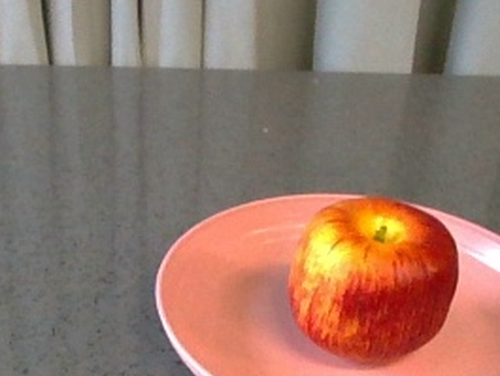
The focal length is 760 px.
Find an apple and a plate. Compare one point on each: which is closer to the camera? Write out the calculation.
Apple: at (374, 280), depth ≈ 30.3 cm
Plate: at (216, 310), depth ≈ 37.0 cm
Comparison: 30.3 < 37.0
Answer: apple
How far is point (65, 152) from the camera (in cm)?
55.6
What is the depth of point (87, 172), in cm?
52.7
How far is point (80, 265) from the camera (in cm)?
41.5
